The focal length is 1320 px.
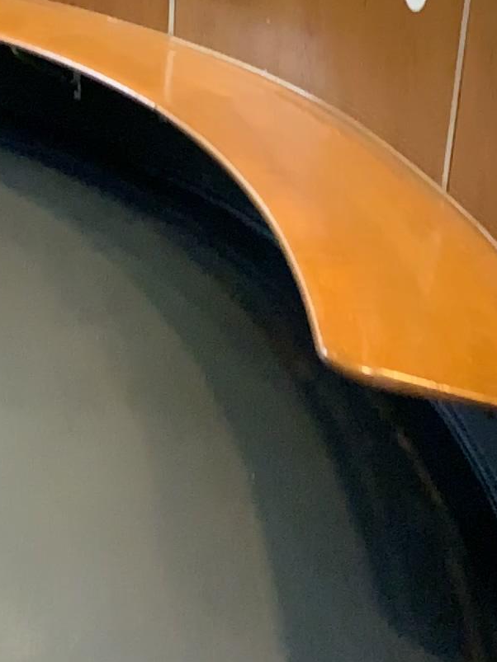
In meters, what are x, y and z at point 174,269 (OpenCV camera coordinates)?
(-0.22, -0.18, 3.85)

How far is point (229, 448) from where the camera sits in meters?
2.94

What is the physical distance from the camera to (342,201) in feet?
9.82

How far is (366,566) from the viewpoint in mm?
2569

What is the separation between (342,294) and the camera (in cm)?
252

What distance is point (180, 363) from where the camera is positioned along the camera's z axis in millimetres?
3308

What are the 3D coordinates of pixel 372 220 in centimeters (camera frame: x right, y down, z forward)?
(27, -24, 291)

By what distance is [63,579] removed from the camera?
8.16ft

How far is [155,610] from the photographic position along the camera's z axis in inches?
95.4

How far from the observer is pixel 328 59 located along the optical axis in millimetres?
3473

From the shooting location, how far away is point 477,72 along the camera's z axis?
2773 mm
